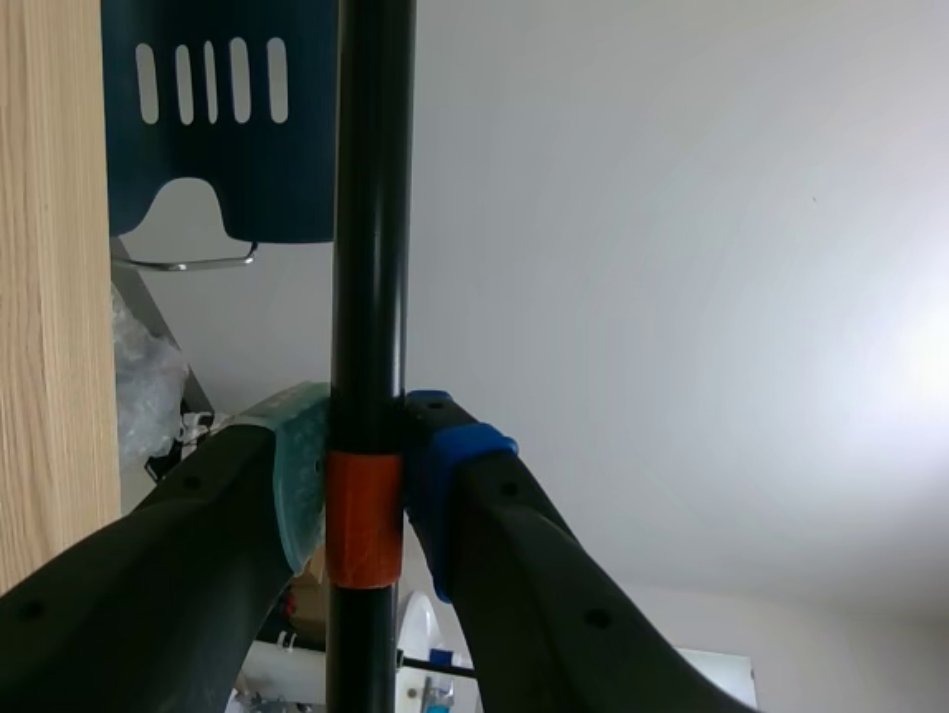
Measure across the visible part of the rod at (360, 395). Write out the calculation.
Actual size ≈ 1.2 cm
Opposite edges: (331, 395), (399, 397)
Size in the image = √((399 − 331)² + (397 − 395)²) = 68 px
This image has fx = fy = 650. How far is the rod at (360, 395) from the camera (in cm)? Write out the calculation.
Distance from the camera = focal length × actual size / size in the image = 650 × 1.2 / 68 = 11.5 cm
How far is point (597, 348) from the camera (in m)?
1.41
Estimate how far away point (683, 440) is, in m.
1.59
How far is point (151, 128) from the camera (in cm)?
92.6
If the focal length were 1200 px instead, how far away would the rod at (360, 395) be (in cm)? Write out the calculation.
Distance from the camera = focal length × actual size / size in the image = 1200 × 1.2 / 68 = 21.2 cm
